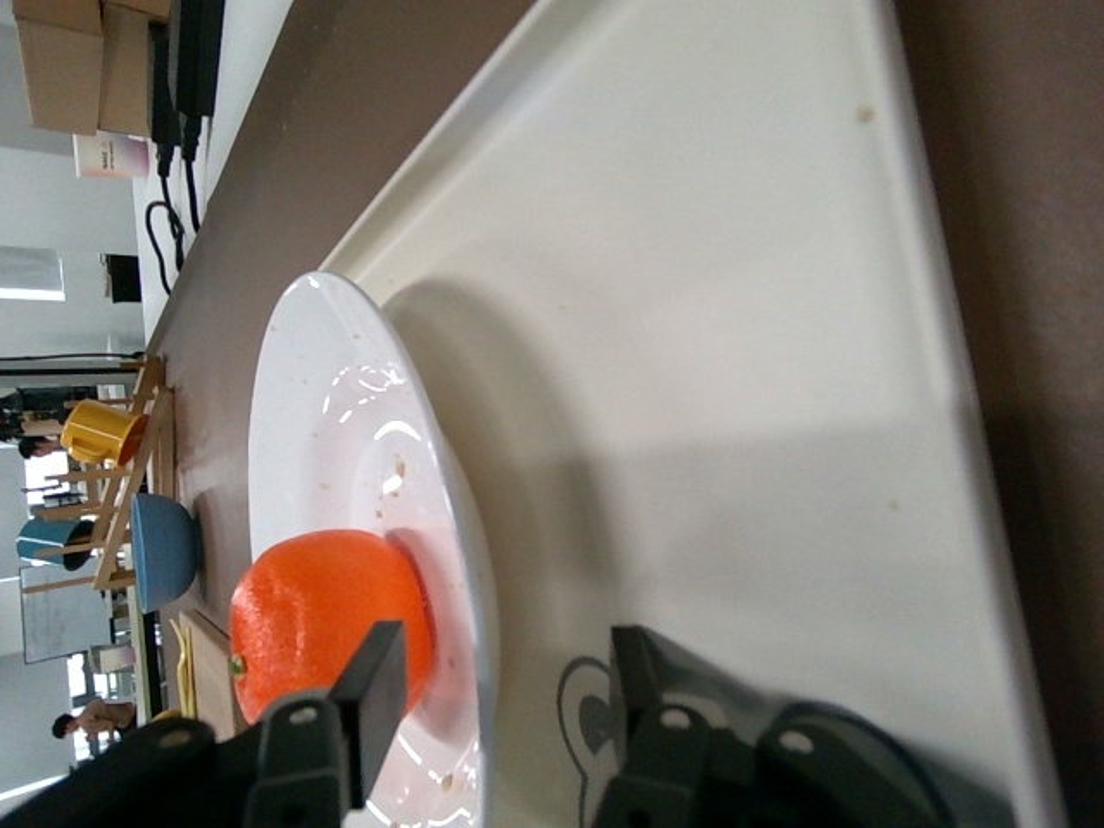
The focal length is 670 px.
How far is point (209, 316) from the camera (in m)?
0.589
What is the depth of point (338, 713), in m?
0.116
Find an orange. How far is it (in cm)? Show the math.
Pixel: (319, 621)
Edge pixels: (229, 631), (432, 615)
Size in pixels = sqrt((432 - 229)^2 + (631 - 615)^2) = 204 px
Real size: about 6.6 cm
Distance = focal length * real size / size in pixels = 670 * 6.6 / 204 = 21.7 cm
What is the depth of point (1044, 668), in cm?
9.3
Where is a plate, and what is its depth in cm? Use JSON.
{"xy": [344, 432], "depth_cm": 27.8}
